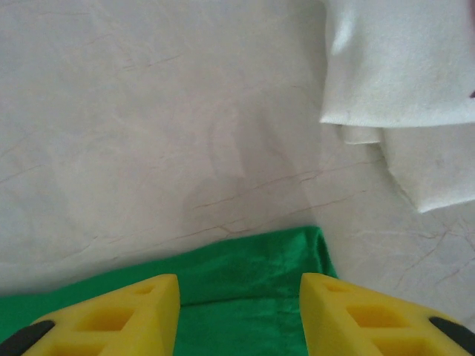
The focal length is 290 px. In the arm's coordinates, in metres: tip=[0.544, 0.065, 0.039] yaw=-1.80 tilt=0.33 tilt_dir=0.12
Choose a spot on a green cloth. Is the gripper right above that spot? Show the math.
Green cloth: pixel (240, 283)
Where the gripper would land: (243, 265)
Offset right in the image: about -0.001 m
Offset up in the image: about -0.007 m
Image right, in the arm's axes = (cos(yaw), sin(yaw)) = (cos(-1.80), sin(-1.80)) = (-0.227, -0.974)
Image up, in the arm's axes = (-sin(yaw), cos(yaw)) = (0.974, -0.227)
Move = offset right * image right + offset up * image up = -0.001 * (-0.227, -0.974) + (-0.007) * (0.974, -0.227) = (-0.007, 0.003) m
Goal = tip + move = (0.544, 0.065) + (-0.007, 0.003) = (0.537, 0.068) m
Distance to move = sqrt((-0.007)^2 + 0.003^2) = 0.008 m
Lined up (within 0.02 m)? 0.008 < 0.02, so yes
